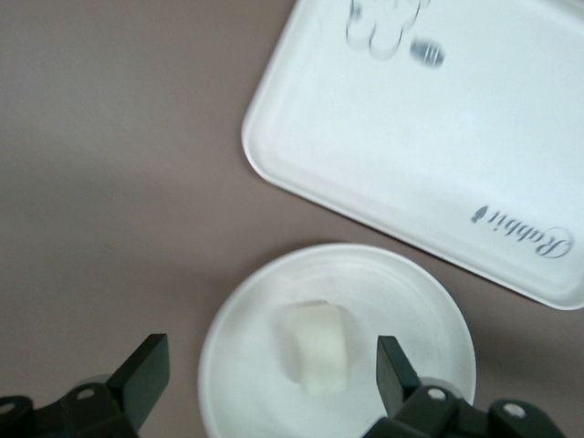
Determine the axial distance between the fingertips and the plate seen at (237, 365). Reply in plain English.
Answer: The axial distance from the jaws to the plate seen at (237, 365) is 8.1 centimetres.
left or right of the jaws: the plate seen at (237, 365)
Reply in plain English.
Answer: For alignment with the plate seen at (237, 365), the direction of travel is left.
